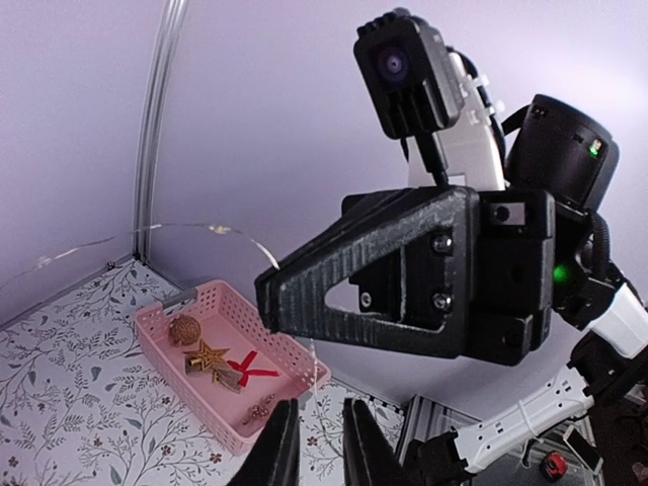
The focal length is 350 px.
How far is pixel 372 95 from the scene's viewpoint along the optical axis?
0.466ft

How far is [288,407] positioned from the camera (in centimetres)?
8.5

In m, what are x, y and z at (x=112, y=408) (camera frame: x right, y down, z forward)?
(-0.327, 0.267, 0.430)

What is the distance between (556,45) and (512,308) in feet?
1.551

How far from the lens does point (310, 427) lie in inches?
20.82

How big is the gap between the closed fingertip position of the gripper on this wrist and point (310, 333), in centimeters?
2.5

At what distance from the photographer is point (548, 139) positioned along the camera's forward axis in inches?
6.27

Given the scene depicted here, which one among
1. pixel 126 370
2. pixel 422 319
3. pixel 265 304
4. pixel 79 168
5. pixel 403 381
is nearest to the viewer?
pixel 265 304

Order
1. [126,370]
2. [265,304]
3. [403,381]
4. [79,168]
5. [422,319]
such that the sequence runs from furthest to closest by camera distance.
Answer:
[403,381], [79,168], [126,370], [422,319], [265,304]

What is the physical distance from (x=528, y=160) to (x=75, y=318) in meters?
0.724

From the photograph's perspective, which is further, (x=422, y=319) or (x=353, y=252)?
(x=422, y=319)

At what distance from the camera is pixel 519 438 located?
343 mm

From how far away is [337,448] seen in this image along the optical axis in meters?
0.508

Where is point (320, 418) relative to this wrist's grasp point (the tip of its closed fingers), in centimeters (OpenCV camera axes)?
(-0.1, 26.5, 45.9)

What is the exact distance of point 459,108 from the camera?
0.128m

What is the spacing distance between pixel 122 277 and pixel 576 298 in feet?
2.585

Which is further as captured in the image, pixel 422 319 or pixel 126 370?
pixel 126 370

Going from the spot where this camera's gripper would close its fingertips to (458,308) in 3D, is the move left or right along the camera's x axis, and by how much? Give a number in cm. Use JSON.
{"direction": "right", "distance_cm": 5.0}

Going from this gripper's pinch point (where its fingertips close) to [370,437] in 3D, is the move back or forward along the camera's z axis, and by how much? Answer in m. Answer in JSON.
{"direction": "back", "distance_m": 0.023}

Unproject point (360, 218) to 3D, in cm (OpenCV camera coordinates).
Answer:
(1.4, -0.7, 11.8)

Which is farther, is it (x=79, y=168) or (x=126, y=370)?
(x=79, y=168)

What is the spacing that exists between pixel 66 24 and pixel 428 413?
37.84 inches

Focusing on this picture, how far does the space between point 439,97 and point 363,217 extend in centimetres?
5.7

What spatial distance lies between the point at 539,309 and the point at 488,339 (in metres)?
0.023

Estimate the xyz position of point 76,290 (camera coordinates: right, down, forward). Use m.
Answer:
(-0.514, 0.108, 0.596)

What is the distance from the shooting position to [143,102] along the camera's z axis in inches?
24.08

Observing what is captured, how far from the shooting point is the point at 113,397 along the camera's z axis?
44.6 centimetres
